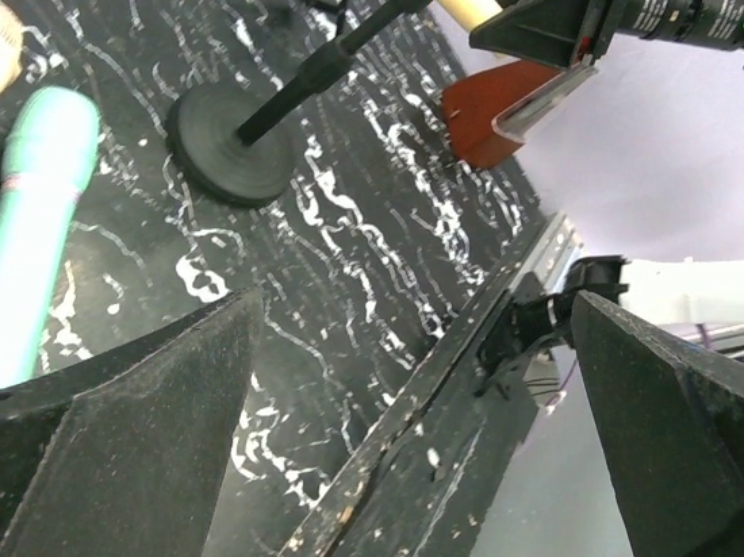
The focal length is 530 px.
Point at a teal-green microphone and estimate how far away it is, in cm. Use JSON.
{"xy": [49, 157], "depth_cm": 29.5}
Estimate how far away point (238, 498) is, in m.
0.346
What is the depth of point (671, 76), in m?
0.723
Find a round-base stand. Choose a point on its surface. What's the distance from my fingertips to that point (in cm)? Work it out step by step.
Where the fingertips would meet: at (416, 301), depth ≈ 14.9 cm
Round-base stand: at (241, 175), depth ≈ 41.7 cm
Ahead = object depth - fingertip depth = 41.7 - 14.9 = 26.8 cm
Right of the fingertips ≈ -14.1 cm
Down from the fingertips ≈ -6.7 cm
Distance = sqrt(ahead^2 + right^2 + down^2) = sqrt(26.8^2 + (-14.1)^2 + (-6.7)^2) = 31.0 cm
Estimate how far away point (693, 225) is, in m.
0.804
